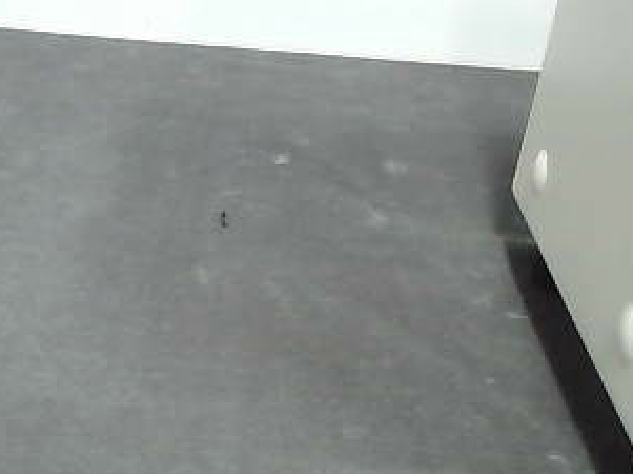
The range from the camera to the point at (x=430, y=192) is 51.0 cm.
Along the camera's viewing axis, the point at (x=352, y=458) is 31.2 cm out.
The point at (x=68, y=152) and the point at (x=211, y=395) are 22.2 cm apart.
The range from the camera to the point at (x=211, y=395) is 33.5 cm.
